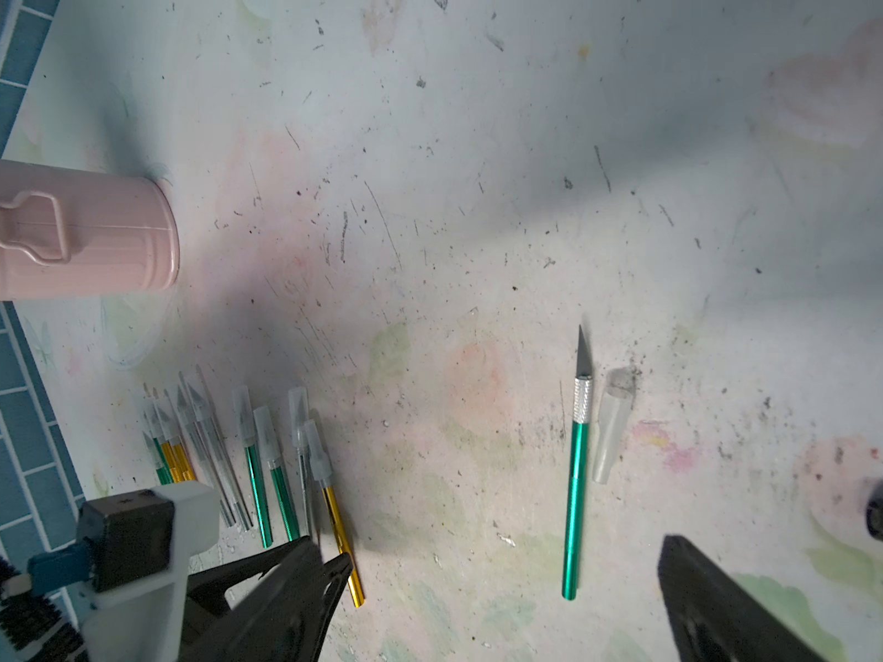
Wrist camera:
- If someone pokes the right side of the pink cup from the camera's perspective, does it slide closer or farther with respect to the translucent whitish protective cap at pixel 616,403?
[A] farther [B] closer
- [A] farther
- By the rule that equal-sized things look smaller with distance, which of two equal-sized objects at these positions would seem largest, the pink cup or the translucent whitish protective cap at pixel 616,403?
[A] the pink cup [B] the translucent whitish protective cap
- [B] the translucent whitish protective cap
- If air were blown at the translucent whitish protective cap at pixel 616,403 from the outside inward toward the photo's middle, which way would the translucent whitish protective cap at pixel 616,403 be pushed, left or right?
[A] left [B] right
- [A] left
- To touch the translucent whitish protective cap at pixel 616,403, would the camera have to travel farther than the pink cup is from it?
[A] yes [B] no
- [B] no
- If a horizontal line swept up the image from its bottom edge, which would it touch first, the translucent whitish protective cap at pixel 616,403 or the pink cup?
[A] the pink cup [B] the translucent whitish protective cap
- [B] the translucent whitish protective cap
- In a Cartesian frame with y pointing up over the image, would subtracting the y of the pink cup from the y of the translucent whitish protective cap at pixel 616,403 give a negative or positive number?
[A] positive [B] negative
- [B] negative
